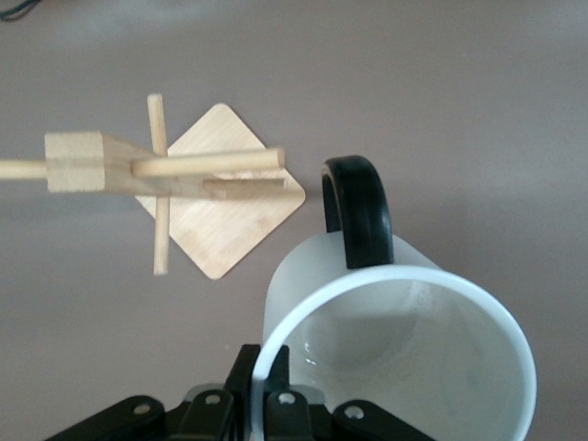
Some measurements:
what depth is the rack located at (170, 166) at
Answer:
Approximately 0.196 meters
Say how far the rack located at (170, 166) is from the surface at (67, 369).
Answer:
Approximately 0.454 meters
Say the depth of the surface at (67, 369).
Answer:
Approximately 0.516 meters
